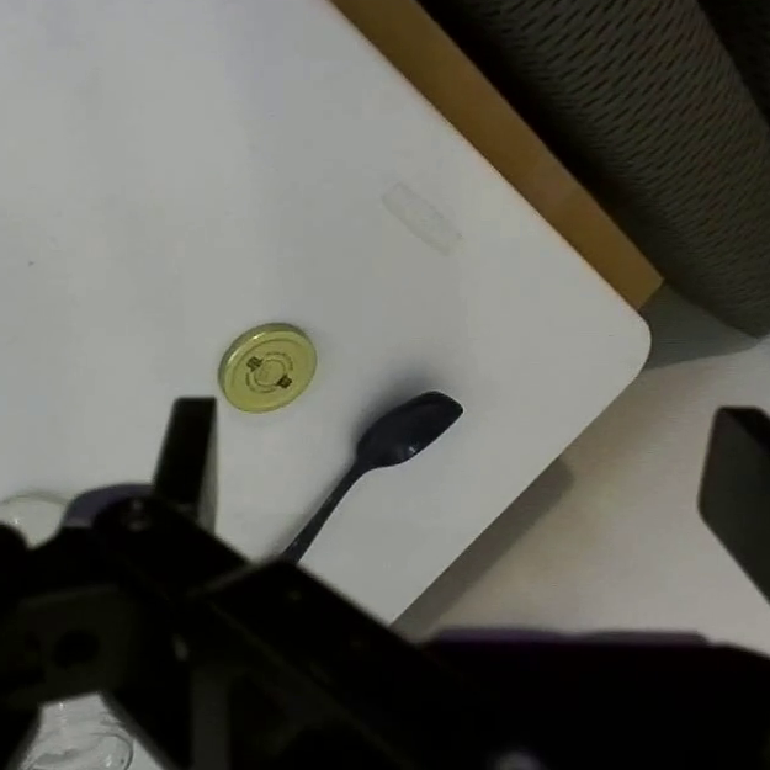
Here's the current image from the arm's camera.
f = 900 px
If you stood in front of the camera looking at it, would the gold round lid be on your right?
Answer:
Yes.
For a person standing where the camera is and facing the same way, which hand, left or right, is nearer to the gold round lid?
Answer:
Left.
